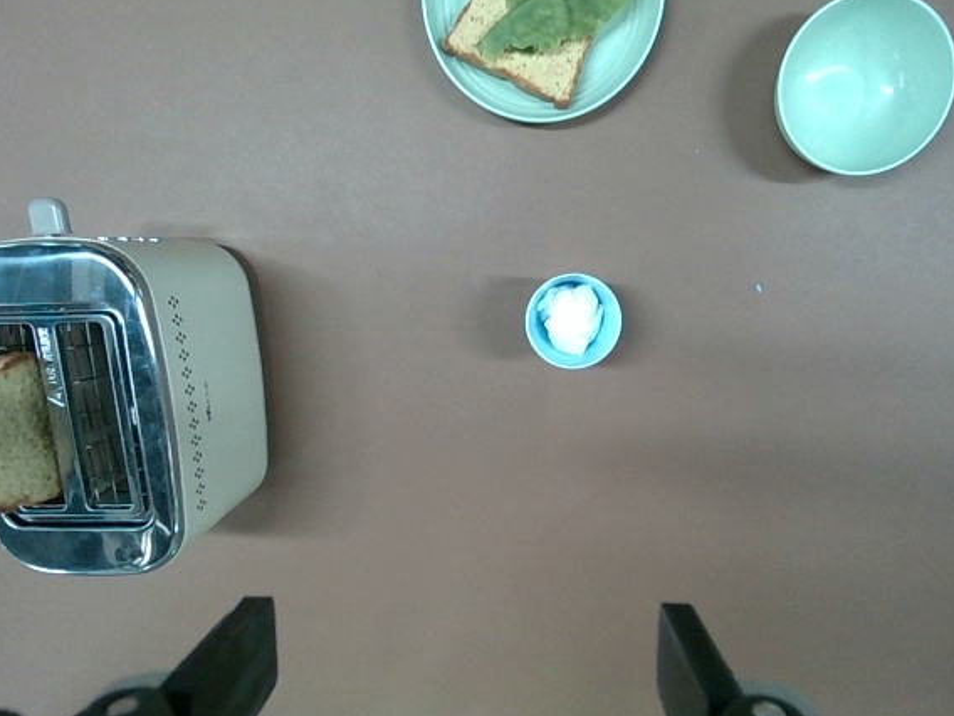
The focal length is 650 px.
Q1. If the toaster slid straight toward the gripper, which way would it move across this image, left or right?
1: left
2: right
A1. 2: right

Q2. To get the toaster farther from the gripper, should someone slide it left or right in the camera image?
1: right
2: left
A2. 2: left

